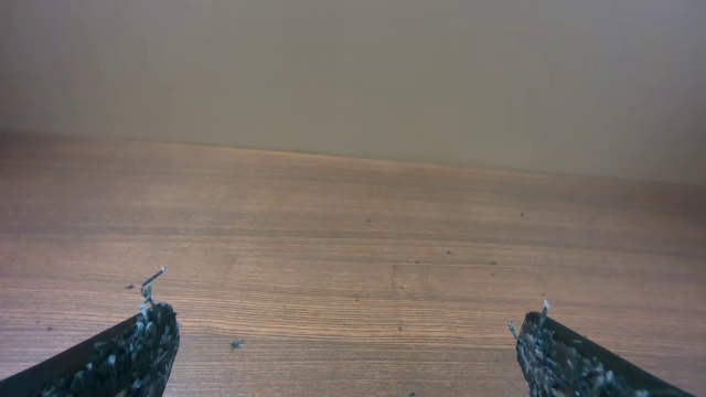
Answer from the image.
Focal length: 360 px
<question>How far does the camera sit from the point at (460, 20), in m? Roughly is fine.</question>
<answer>0.53</answer>
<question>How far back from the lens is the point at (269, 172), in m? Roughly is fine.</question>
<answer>0.54</answer>
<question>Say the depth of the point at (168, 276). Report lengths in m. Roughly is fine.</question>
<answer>0.34</answer>
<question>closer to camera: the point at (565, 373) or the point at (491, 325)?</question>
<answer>point at (565, 373)</answer>
